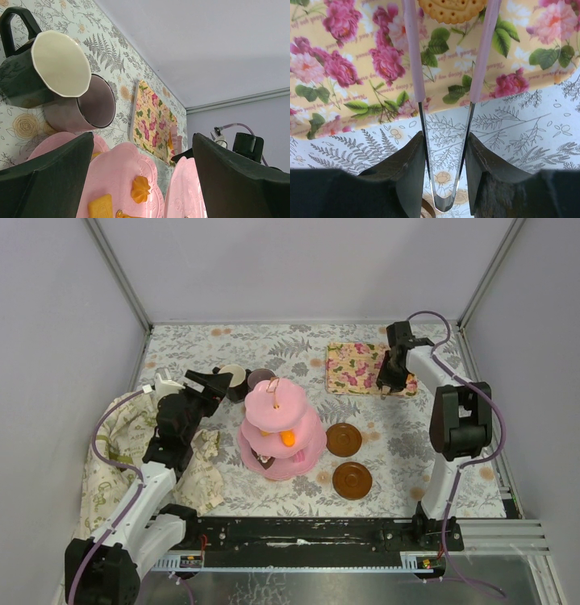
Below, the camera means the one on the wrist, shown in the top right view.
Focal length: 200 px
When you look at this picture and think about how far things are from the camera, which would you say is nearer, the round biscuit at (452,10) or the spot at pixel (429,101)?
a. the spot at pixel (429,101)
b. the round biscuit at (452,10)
b
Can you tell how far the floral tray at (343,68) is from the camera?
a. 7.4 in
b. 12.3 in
a
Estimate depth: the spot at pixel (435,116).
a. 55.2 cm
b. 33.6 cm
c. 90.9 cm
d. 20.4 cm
d
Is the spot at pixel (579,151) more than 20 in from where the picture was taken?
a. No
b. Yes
a
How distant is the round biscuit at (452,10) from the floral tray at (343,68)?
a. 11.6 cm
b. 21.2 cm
a
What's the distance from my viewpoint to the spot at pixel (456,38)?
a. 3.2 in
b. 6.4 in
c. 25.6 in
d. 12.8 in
b
